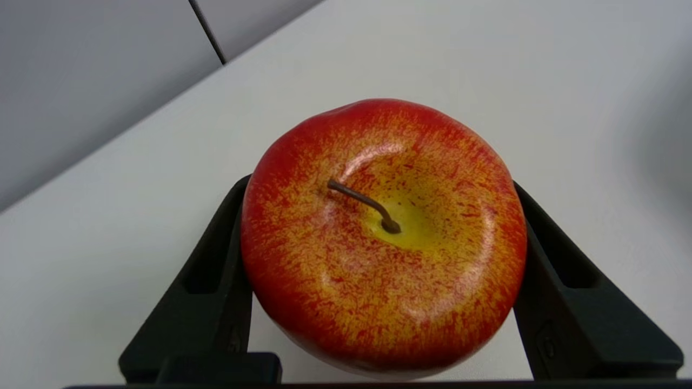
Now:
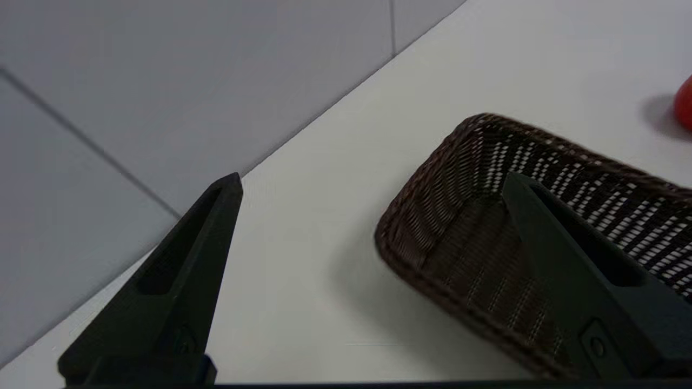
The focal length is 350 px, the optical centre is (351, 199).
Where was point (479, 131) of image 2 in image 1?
out of view
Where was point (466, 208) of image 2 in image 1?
out of view
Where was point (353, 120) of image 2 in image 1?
out of view
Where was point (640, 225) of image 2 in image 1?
out of view
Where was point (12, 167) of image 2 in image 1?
out of view
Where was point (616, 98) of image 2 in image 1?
out of view
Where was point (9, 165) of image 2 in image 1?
out of view
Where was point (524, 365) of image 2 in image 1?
out of view
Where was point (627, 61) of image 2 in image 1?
out of view
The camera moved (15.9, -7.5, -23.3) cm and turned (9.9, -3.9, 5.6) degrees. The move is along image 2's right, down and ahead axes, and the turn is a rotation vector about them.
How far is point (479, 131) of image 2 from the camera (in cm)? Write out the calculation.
Same point in image 1: out of view, so can't triangulate
Depth by eye ≈ 34.8 cm
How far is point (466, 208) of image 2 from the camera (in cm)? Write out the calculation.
Same point in image 1: out of view, so can't triangulate
Depth by eye ≈ 40.0 cm
